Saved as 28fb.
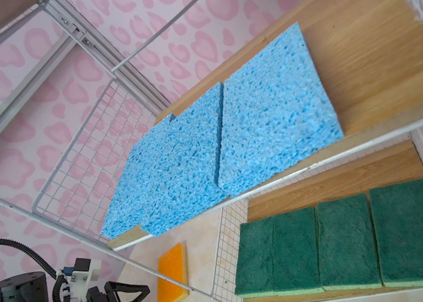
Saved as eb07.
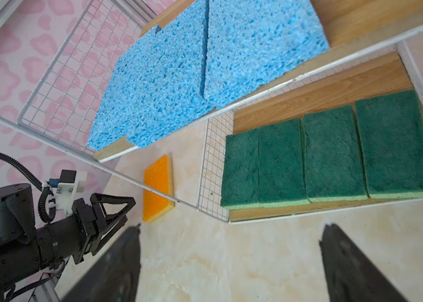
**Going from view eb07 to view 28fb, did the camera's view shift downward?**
no

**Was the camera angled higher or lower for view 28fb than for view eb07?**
higher

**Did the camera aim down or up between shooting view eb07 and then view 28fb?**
up

